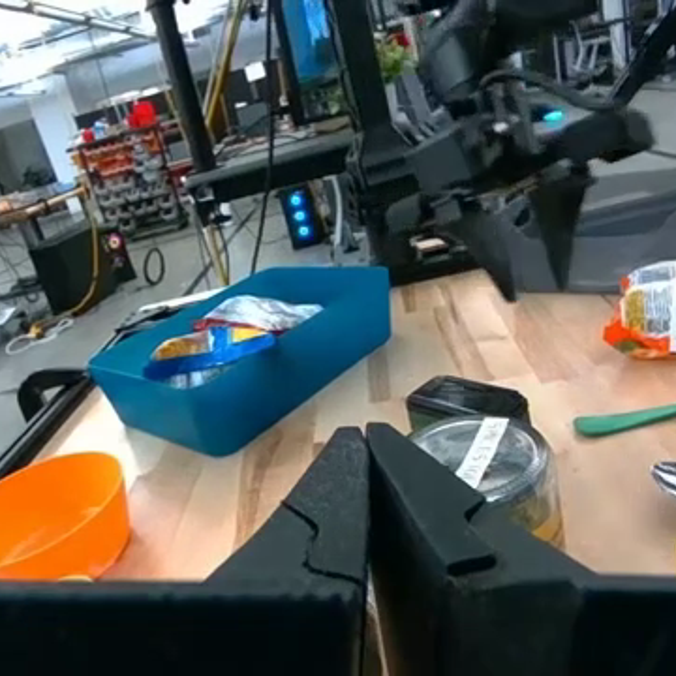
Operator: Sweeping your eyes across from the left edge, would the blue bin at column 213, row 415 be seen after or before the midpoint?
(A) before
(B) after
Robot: (A) before
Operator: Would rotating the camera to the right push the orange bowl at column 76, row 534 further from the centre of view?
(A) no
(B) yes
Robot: (B) yes
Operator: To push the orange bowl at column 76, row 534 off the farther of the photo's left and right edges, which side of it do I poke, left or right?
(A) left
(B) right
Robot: (A) left
